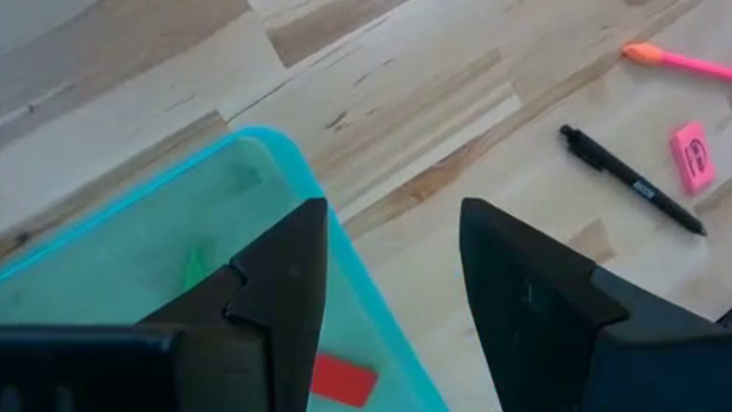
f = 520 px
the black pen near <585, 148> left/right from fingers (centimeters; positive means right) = 13.2
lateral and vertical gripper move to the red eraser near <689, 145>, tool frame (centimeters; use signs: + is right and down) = [21.4, 7.0]
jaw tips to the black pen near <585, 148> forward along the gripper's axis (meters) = 0.205
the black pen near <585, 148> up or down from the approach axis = down
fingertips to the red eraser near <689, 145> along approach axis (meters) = 0.229
